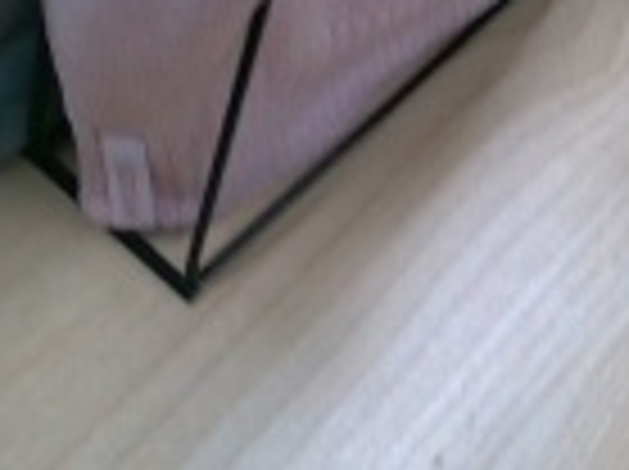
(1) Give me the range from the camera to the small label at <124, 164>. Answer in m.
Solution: I'd say 0.229 m.
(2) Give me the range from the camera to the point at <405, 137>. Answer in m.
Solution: I'd say 0.271 m.
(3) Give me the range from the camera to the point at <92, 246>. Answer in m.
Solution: I'd say 0.257 m.
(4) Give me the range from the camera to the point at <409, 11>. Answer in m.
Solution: I'd say 0.255 m.
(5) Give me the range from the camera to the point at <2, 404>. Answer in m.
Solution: I'd say 0.236 m.
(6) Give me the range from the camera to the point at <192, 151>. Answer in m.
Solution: I'd say 0.227 m.
